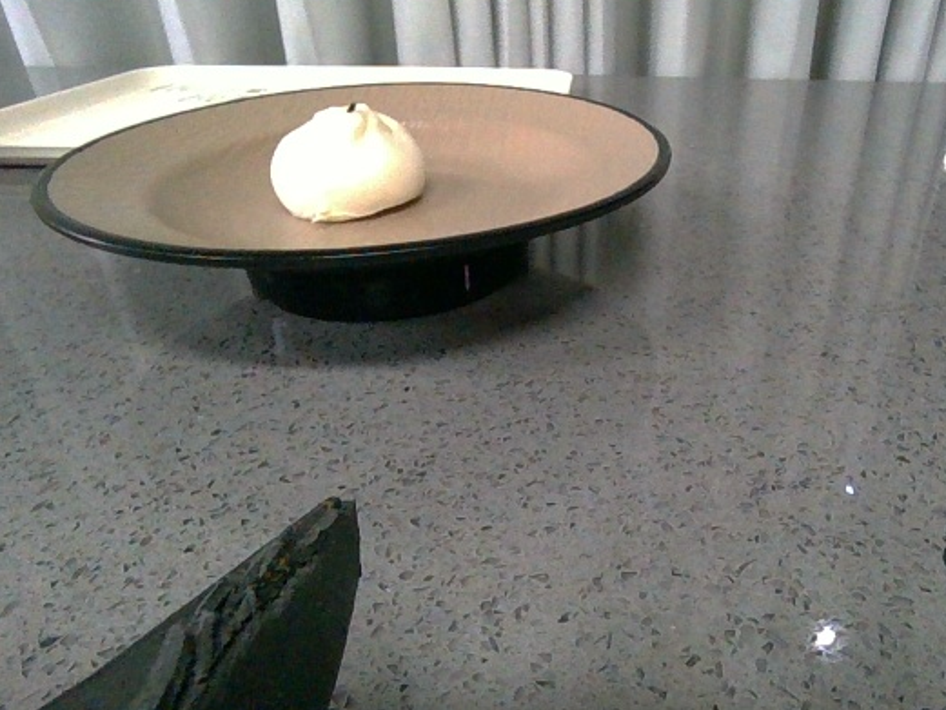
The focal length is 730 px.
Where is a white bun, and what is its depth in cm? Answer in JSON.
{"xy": [347, 162], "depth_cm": 26.2}
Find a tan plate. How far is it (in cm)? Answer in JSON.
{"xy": [543, 144], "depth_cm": 33.2}
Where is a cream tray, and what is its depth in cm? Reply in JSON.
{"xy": [73, 106], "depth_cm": 52.5}
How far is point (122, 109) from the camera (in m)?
0.534
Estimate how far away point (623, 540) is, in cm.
16.7
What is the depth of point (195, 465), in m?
0.188
